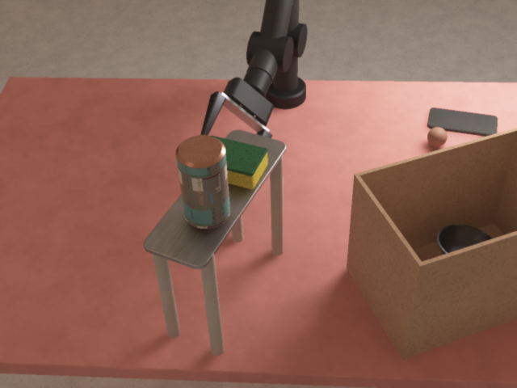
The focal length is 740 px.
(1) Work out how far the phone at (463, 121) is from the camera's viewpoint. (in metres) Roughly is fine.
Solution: 1.6 m
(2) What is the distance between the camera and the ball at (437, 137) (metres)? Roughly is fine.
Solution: 1.5 m
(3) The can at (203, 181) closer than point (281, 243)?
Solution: yes
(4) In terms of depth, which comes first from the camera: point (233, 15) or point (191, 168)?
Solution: point (191, 168)
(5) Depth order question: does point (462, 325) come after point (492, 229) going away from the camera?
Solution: no
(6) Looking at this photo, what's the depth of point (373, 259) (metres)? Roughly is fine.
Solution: 1.1 m
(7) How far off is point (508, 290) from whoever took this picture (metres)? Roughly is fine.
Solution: 1.1 m
